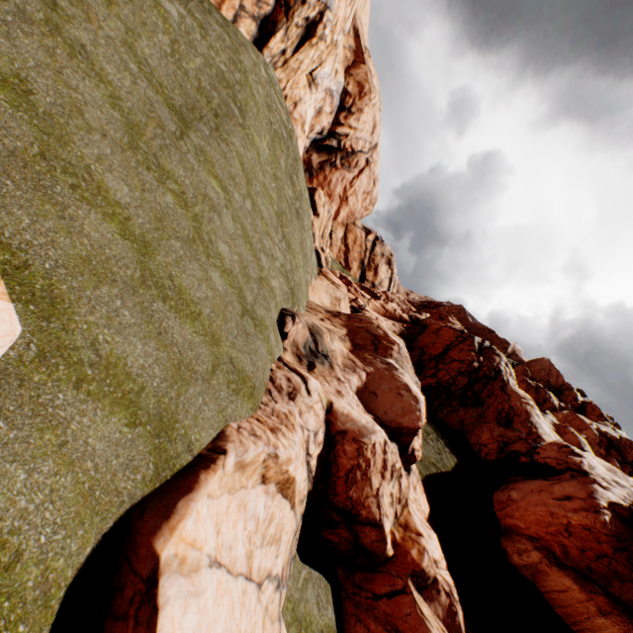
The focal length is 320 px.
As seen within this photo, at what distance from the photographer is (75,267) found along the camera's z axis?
630cm

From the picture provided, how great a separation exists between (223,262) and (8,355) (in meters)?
7.38

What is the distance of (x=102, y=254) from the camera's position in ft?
22.9

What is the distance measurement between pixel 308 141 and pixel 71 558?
1885 inches

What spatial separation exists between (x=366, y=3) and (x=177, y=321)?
5614 cm

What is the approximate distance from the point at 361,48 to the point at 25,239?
1962 inches

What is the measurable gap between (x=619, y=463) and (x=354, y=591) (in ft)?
187

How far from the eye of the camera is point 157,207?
9.32 meters

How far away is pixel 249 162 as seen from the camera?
16.7 metres

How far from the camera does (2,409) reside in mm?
4449

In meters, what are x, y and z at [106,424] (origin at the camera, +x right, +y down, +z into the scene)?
(-3.86, 1.99, 5.81)

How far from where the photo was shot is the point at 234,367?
32.7 feet

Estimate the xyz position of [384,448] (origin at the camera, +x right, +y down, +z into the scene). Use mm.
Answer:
(2994, 5834, 13984)

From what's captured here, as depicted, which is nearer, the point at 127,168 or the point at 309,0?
the point at 127,168

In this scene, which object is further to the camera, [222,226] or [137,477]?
[222,226]

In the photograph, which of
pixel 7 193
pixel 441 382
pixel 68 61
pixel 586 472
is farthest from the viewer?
pixel 441 382

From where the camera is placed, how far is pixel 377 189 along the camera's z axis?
60.8 meters

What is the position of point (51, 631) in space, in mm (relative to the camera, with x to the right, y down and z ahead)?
(-3556, 4234, 4254)

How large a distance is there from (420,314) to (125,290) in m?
45.9

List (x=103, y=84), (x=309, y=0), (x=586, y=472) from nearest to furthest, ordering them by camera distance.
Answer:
(x=103, y=84) < (x=309, y=0) < (x=586, y=472)

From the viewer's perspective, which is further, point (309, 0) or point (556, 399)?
point (556, 399)

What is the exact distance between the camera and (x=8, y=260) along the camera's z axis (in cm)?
532

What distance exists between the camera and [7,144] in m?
6.06
